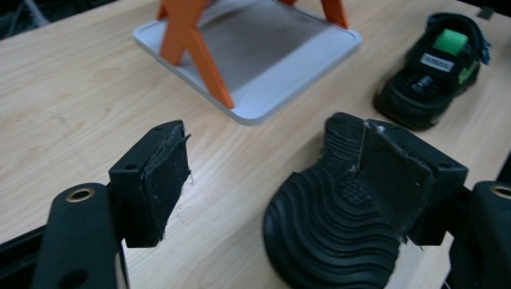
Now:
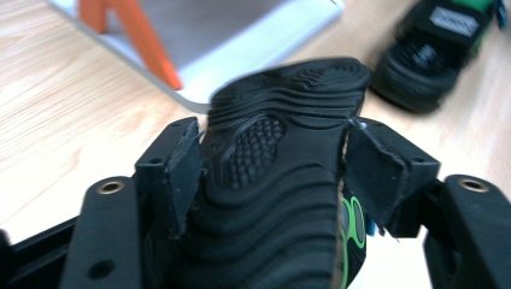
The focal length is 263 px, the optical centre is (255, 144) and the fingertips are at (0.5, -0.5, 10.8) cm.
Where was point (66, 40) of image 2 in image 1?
[150, 69]
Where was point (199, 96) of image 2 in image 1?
[246, 113]
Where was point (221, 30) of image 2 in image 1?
[263, 60]
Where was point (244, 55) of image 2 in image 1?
[280, 81]
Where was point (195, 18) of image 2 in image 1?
[244, 51]
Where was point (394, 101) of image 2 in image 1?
[395, 119]
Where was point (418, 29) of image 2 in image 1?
[411, 66]
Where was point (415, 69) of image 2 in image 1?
[411, 95]
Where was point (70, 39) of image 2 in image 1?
[152, 68]
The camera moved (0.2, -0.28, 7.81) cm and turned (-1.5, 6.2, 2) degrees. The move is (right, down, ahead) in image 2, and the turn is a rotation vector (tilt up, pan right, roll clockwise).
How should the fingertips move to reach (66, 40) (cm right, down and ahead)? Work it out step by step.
In image 1: (150, 69)
Lens distortion: small
With the camera's turn undone = (150, 69) rotated by (1.5, -6.2, -2) degrees = (111, 62)
Shift in x = 111 - 66 = 45 px
Pixels from centre = 111 - 255 = -144 px
Depth = (focal length * move right - pixels from centre * move ahead) / shift = (263 * 0.2 - (-144) * 7.81) / 45 = (52.6 - (-1124.64)) / 45 = 1177.24 / 45 = 26.2 cm
Right of the camera ≈ -19.0 cm
Down from the camera ≈ -10.6 cm
From the fingertips = (right, down, depth) - fingertips = (-19.0, -10.6, 26.2) - (0.5, -0.5, 10.8) = (-19.5, -10.1, 15.4) cm
Is that point where the fingertips would close? no
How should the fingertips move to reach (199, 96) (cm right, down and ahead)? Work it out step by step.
In image 1: (246, 113)
Lens distortion: small
With the camera's turn undone = (246, 113) rotated by (1.5, -6.2, -2) degrees = (216, 106)
Shift in x = 216 - 199 = 17 px
Pixels from centre = 216 - 255 = -39 px
Depth = (focal length * move right - pixels from centre * move ahead) / shift = (263 * 0.2 - (-39) * 7.81) / 17 = (52.6 - (-304.59)) / 17 = 357.19 / 17 = 21.0 cm
Right of the camera = (x - centre x) * depth / focal length = (199 - 255) * 21.0 / 263 = -4.5 cm
Down from the camera = (y - centre y) * depth / focal length = (96 - 144) * 21.0 / 263 = -3.8 cm
From the fingertips = (right, down, depth) - fingertips = (-4.5, -3.8, 21.0) - (0.5, -0.5, 10.8) = (-5.0, -3.3, 10.2) cm
Is that point where the fingertips would close? no
